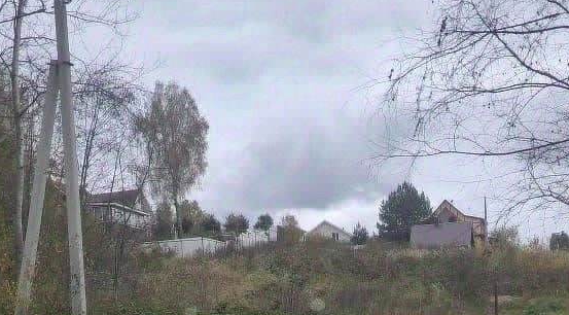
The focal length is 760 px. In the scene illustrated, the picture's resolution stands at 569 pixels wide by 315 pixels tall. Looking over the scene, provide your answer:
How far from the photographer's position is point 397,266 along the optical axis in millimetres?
34652

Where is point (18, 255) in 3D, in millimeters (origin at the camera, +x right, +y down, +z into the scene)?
(-6177, 2265, 16996)

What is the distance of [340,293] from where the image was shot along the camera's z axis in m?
25.8

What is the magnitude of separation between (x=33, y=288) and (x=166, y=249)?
23.1 metres

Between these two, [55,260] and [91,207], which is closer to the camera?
[55,260]

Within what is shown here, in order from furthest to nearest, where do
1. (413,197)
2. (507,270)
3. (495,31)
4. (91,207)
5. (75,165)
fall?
1. (413,197)
2. (507,270)
3. (91,207)
4. (75,165)
5. (495,31)

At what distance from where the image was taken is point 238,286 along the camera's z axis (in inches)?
959

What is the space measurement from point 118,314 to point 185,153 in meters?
31.0

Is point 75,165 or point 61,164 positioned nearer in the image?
point 75,165

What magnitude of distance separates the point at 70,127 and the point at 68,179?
2.75ft

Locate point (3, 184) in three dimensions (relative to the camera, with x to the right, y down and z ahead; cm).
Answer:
(-945, 90, 2483)

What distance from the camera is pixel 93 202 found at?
21426mm

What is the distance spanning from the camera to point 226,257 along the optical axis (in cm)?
3542

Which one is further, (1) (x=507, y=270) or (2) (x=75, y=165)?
(1) (x=507, y=270)

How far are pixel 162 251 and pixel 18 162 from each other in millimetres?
15288

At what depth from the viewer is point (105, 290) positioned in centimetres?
1622

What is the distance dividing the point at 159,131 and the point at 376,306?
1678 cm

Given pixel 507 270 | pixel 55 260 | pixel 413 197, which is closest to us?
pixel 55 260

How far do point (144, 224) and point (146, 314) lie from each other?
11946mm

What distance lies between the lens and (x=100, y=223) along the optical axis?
20481mm

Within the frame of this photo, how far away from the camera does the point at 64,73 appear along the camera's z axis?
1199 cm

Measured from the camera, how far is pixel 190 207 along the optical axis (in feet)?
163

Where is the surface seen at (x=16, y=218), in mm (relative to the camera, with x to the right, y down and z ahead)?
(-6160, 1399, 16950)
